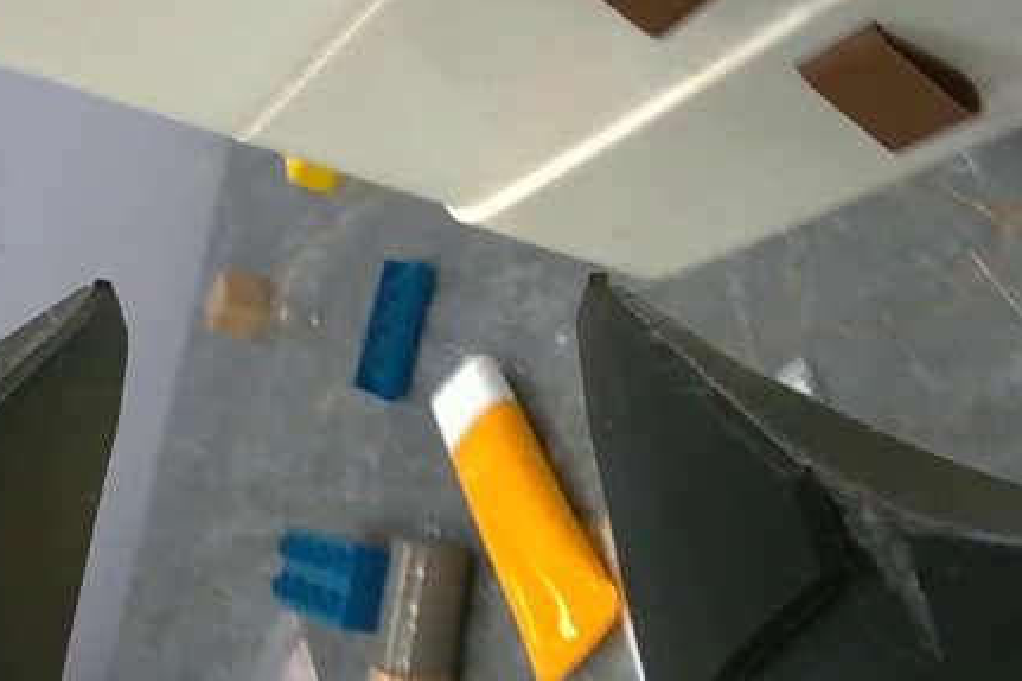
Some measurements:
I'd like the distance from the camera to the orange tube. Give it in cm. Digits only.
32.4
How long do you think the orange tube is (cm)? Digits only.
11.5
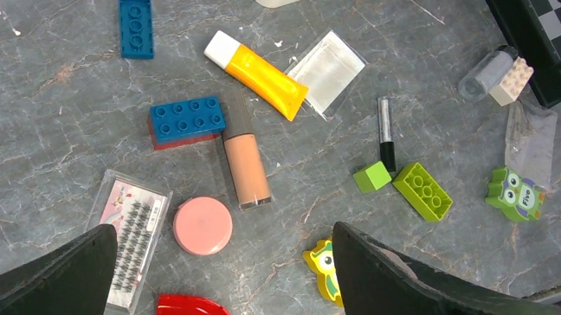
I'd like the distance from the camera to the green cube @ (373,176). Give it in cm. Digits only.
39.9
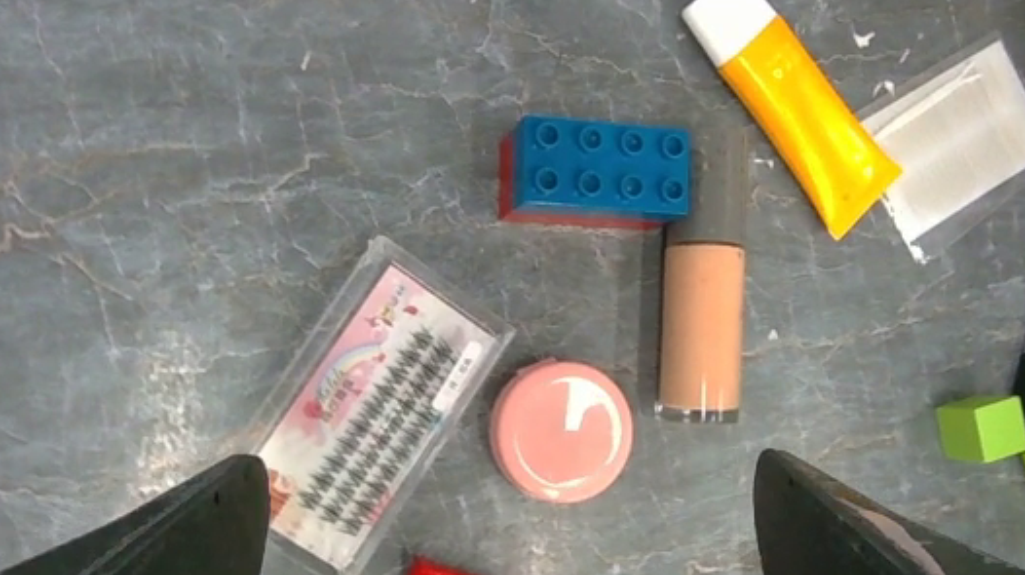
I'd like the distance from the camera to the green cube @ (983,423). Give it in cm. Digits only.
36.3
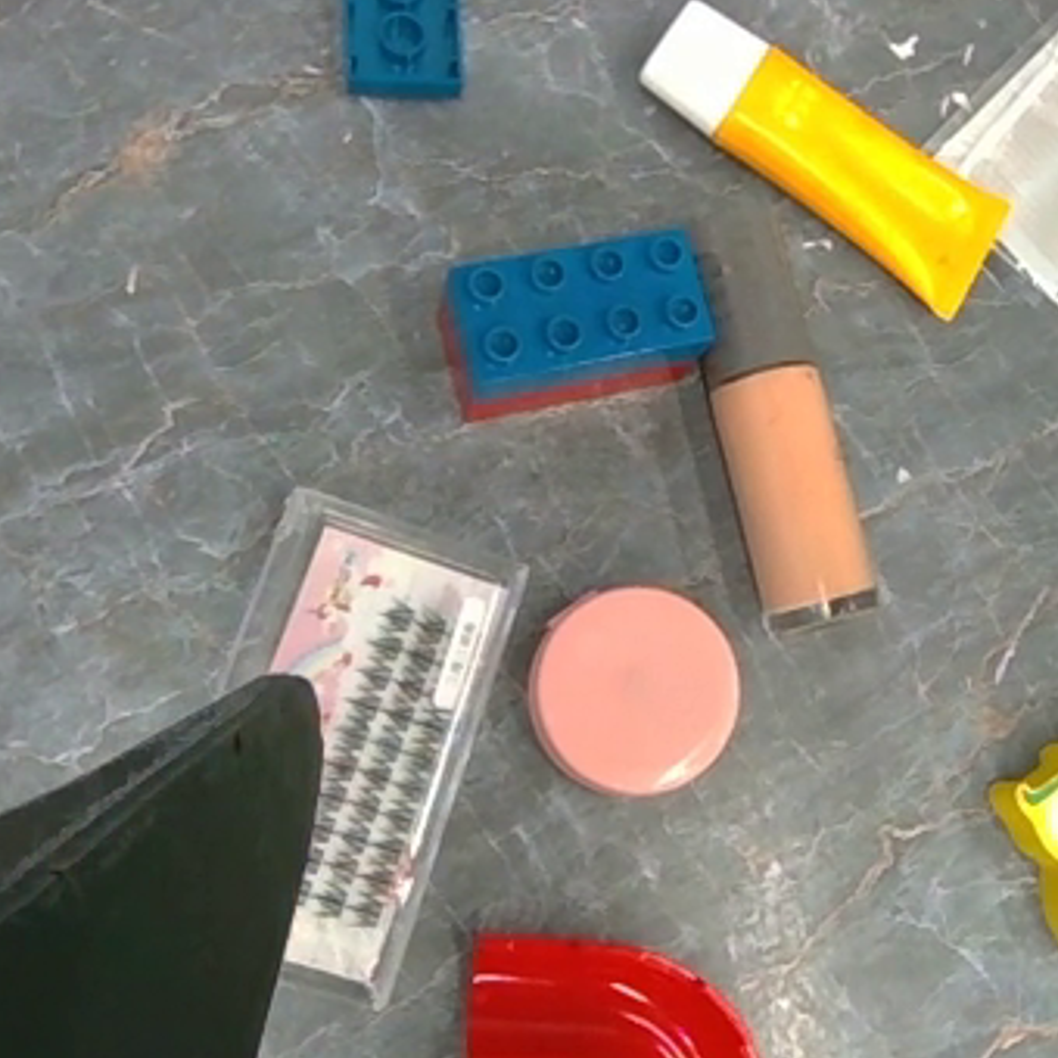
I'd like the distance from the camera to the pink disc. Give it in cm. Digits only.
35.2
